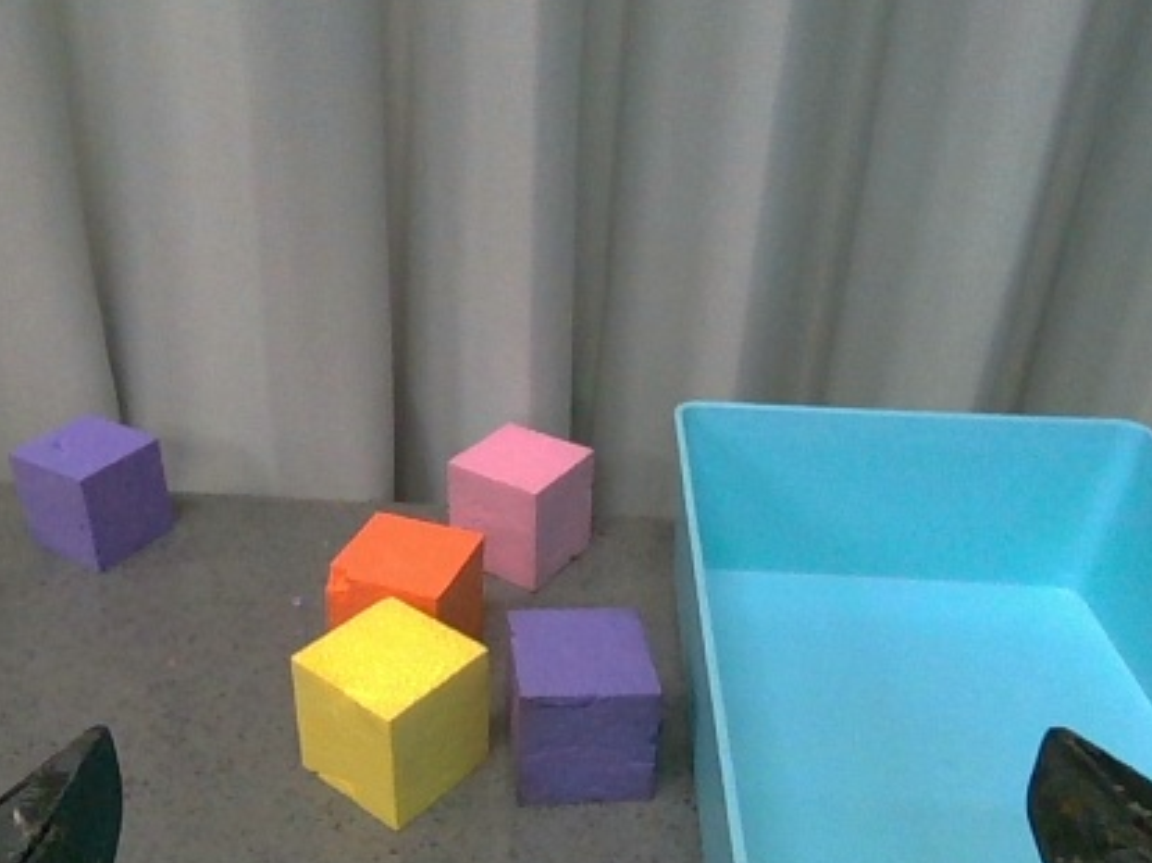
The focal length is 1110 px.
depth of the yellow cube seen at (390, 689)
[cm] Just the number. 44.3
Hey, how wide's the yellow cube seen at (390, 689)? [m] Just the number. 0.093
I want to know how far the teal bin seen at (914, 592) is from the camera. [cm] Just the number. 60.7
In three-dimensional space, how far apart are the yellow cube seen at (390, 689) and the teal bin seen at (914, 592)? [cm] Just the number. 32.4
